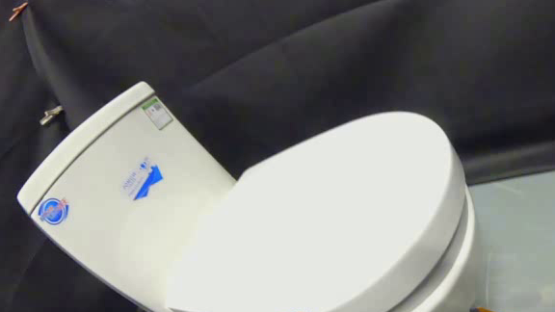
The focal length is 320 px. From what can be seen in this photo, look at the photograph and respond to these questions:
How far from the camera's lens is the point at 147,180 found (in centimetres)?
52.4

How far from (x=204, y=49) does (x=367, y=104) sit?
45.1 cm

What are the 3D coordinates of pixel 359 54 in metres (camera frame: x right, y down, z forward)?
(0.159, -0.252, 0.630)

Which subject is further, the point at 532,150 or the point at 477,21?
the point at 532,150

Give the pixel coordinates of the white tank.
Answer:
(118, 190)

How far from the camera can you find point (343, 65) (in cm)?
65.9

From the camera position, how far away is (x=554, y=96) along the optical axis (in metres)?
0.484

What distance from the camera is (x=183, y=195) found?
0.563 metres

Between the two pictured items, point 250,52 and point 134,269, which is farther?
point 250,52

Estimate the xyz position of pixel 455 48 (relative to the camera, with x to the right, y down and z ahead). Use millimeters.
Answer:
(337, -265, 536)

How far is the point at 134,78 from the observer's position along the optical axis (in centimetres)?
94.1

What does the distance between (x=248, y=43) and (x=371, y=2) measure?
0.301m

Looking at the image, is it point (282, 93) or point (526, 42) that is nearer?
point (526, 42)

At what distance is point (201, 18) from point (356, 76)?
0.435 m

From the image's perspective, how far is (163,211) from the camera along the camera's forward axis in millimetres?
525

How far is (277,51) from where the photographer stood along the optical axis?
0.699 metres

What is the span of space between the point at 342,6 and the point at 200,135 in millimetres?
586

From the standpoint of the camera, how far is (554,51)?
1.418ft
